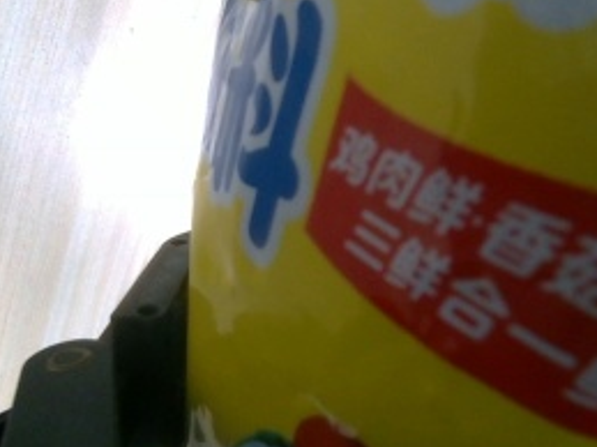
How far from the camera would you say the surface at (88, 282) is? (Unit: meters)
0.24 m.
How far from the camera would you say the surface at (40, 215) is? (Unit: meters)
0.19 m.
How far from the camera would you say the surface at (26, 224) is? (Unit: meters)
0.19 m.
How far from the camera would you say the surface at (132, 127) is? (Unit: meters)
0.24 m.
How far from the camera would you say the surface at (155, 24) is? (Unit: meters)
0.23 m.
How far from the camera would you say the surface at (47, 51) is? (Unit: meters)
0.17 m.
